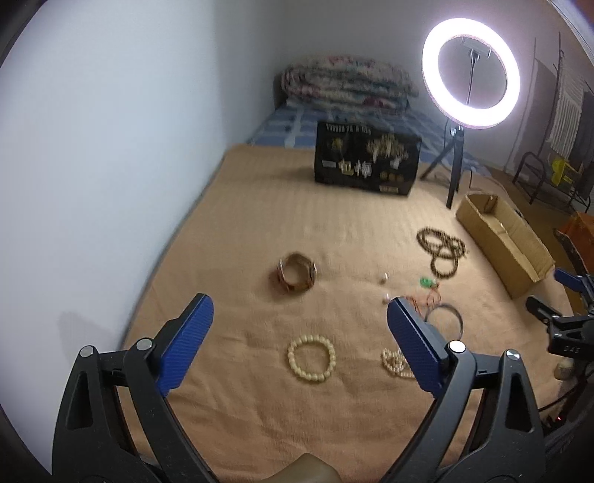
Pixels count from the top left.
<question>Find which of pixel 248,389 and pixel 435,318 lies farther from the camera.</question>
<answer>pixel 435,318</answer>
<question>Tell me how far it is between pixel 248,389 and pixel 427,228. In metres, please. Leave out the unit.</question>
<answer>0.427</answer>
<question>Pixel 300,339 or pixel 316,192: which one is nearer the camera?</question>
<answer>pixel 300,339</answer>
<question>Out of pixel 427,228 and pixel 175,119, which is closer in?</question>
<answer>pixel 175,119</answer>
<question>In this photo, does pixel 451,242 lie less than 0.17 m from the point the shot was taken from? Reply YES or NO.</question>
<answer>NO</answer>
